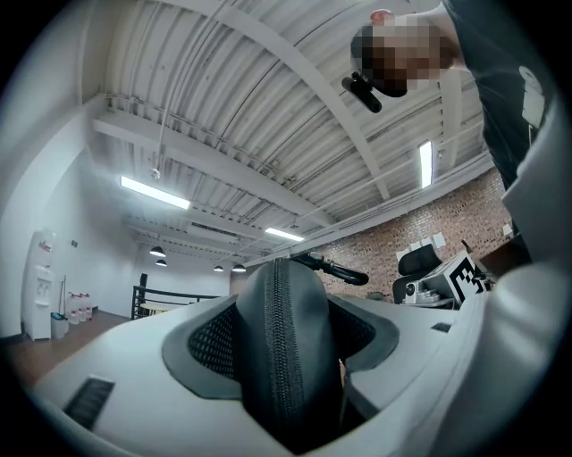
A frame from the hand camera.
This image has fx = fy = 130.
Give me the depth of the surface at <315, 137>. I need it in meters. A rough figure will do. About 1.78 m from the camera.
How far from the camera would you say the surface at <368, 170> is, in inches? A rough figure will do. Roughly 93 in.
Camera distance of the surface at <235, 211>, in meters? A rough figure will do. Roughly 3.49 m from the viewpoint.
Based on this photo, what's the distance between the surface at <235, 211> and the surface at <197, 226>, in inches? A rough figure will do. Estimated: 48 in.
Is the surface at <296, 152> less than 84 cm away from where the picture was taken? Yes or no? no
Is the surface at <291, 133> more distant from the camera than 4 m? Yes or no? no
